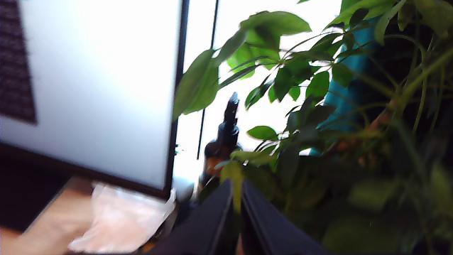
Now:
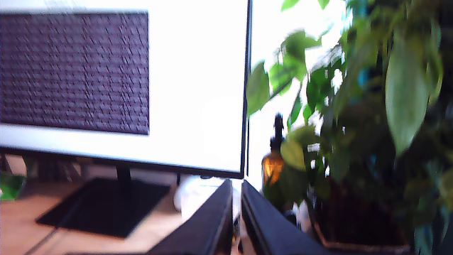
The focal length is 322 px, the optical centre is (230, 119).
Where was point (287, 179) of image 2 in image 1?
hidden
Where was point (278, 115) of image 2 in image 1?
[232, 102]
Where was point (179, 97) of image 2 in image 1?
[79, 86]
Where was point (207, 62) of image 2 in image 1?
[120, 46]
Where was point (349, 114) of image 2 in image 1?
[317, 167]
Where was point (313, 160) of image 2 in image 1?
hidden
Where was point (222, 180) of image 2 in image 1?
[153, 167]
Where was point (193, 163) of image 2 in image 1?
[103, 169]
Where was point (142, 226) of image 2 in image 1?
[46, 215]
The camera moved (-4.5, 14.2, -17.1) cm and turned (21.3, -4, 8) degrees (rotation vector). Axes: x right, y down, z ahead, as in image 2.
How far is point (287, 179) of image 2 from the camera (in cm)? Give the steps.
In image 1: hidden, so can't triangulate
Depth by eye: about 47.8 cm
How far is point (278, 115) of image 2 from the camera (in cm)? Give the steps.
In image 1: (232, 102)
Lens distortion: small
Corrected for the turn = (232, 102) rotated by (-21.3, 4, -8) degrees = (262, 223)
Parallax in y = 223 - 115 = 108 px
Pixels from centre = 223 - 119 = 104 px
Depth = (focal length * move down - pixels from centre * move ahead) / parallax = (322 * 14.2 - 104 * (-17.1)) / 108 = (4572.4 - (-1778.4)) / 108 = 6350.8 / 108 = 58.8 cm
